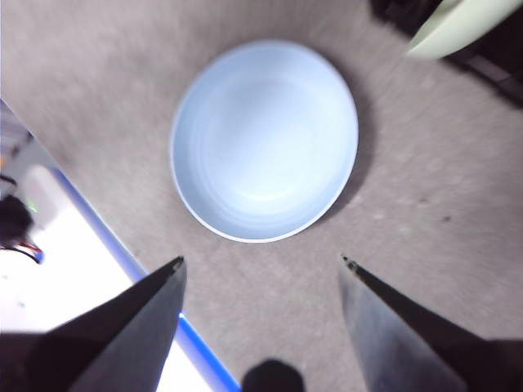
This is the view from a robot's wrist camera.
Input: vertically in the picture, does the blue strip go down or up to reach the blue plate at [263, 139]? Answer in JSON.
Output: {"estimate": "up"}
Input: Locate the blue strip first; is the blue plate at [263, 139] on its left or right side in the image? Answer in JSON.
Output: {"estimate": "right"}
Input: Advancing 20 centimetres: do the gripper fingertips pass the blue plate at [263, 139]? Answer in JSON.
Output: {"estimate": false}
